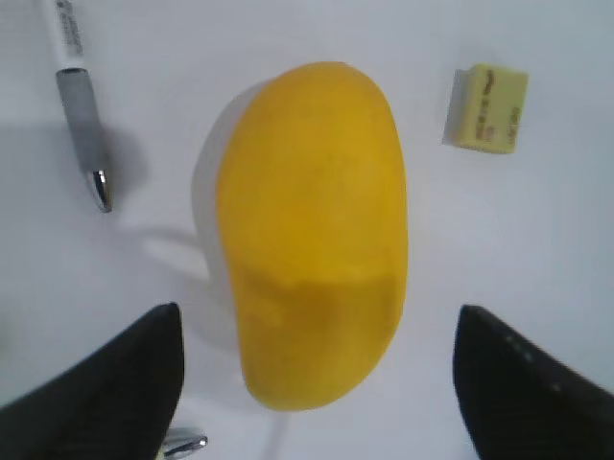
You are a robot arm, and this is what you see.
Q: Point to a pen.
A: (79, 104)
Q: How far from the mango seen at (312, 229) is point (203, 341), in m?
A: approx. 0.081 meters
